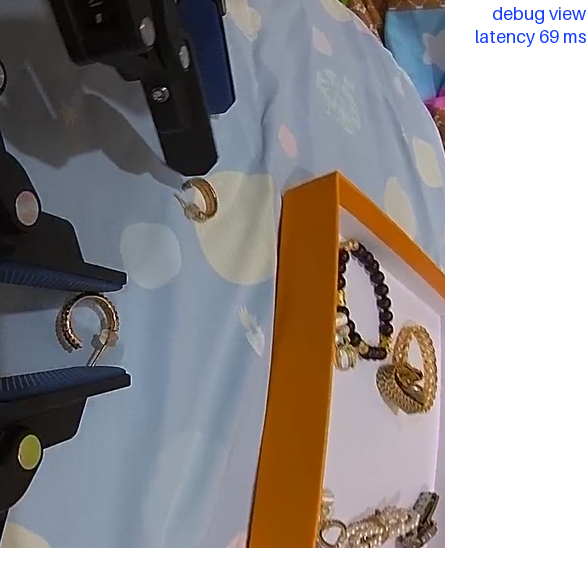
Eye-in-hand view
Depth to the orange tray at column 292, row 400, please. 16.2 cm
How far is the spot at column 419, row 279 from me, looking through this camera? 27.4 cm
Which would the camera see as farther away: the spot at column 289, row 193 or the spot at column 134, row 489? the spot at column 289, row 193
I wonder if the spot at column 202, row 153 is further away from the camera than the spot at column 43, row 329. yes
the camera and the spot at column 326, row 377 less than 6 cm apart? no
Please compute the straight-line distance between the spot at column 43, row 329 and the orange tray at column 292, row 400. 9.5 cm
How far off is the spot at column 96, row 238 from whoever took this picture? 14.0 cm
